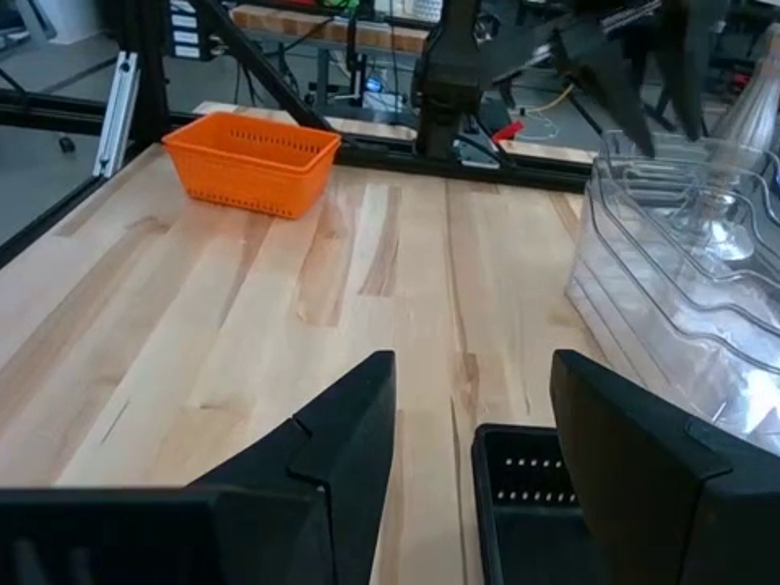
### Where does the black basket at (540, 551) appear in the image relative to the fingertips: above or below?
Below.

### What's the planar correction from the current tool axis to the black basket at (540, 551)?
Right by 1.7in / down by 6.7in.

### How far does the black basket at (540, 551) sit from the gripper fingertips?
8.3in.

